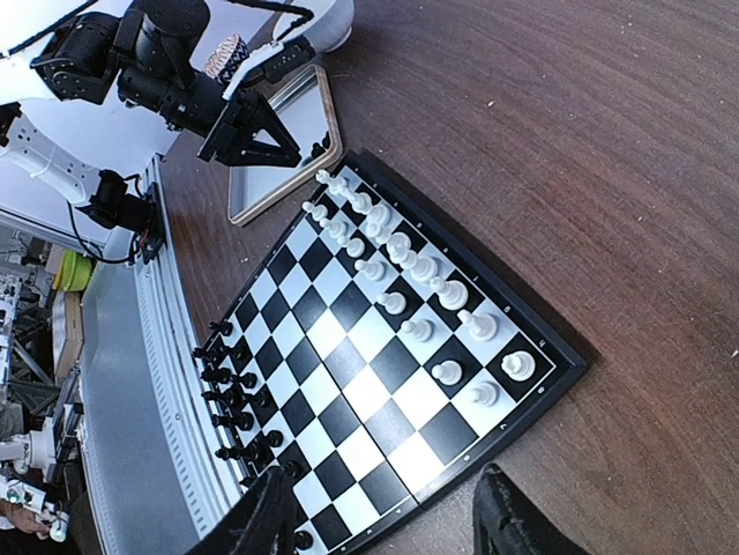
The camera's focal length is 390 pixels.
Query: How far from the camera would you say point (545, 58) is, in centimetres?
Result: 28.4 cm
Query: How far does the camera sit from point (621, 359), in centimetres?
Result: 20.2 cm
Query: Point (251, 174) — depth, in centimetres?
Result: 47.8 cm
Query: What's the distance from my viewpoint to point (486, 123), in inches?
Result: 11.9 in
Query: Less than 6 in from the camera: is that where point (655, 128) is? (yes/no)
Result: no
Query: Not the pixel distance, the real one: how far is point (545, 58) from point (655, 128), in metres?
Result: 0.118 m
